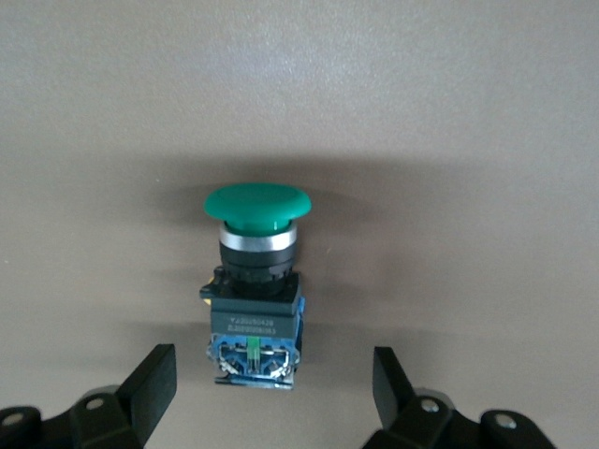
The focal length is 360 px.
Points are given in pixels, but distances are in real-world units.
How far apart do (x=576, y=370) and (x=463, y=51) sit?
0.498 feet

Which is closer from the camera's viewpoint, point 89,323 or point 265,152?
point 265,152

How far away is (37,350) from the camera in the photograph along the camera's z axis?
17.9 centimetres

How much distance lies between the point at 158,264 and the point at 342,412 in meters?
0.115

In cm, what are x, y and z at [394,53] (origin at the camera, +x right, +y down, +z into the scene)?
(3.5, -6.5, 13.5)

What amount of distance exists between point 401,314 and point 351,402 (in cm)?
5.3

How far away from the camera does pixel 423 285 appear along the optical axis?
6.27 inches

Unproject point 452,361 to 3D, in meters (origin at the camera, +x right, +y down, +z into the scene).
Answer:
(0.071, 0.064, 0.169)

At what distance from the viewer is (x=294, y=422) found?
18.3cm

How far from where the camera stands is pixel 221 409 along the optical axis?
0.183 metres

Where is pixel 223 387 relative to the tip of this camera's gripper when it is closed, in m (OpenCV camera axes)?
(-0.028, 0.021, 0.016)

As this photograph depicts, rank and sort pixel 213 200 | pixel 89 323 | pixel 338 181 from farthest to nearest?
pixel 89 323
pixel 338 181
pixel 213 200

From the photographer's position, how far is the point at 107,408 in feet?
0.346

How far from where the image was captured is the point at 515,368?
0.168 meters

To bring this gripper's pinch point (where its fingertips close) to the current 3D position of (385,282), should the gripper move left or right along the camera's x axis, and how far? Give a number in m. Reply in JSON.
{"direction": "right", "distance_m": 0.048}

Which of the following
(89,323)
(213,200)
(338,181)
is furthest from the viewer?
(89,323)

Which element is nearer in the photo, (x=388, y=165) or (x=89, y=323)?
(x=388, y=165)

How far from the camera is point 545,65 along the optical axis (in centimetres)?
13.3

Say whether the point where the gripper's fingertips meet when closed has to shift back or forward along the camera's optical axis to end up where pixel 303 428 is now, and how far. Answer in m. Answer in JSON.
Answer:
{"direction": "forward", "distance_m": 0.020}

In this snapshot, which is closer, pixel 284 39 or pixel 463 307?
pixel 284 39

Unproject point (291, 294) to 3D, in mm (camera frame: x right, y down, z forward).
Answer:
(-4, 26, 140)

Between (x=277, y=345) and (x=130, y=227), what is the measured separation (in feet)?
0.271

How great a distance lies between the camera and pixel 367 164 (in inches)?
5.77

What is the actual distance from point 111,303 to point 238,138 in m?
0.099

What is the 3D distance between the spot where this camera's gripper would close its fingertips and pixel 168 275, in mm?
62

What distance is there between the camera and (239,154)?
14.8cm
